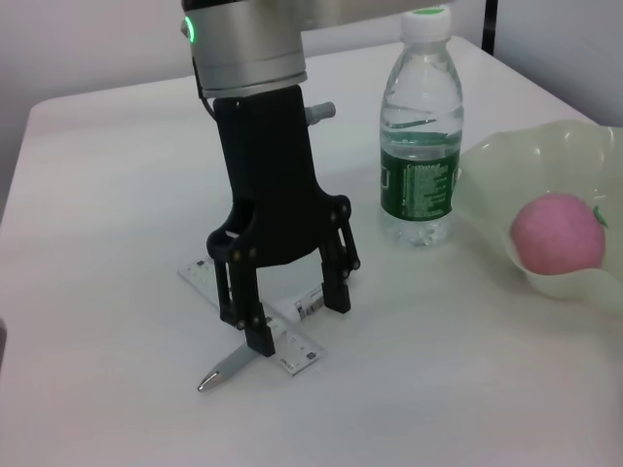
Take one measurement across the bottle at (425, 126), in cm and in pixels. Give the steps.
Real span ≈ 5.8 cm
Edges: (380, 126), (462, 126)
Span in the image = 462 - 380 = 82 px
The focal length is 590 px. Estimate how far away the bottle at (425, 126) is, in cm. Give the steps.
Distance from the camera = focal length * real span / span in the image = 590 * 5.8 / 82 = 41.7 cm
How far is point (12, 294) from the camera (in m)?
0.456
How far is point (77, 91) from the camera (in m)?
0.784
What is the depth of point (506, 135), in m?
0.495
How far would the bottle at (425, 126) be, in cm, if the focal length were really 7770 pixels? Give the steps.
Distance from the camera = focal length * real span / span in the image = 7770 * 5.8 / 82 = 549.6 cm
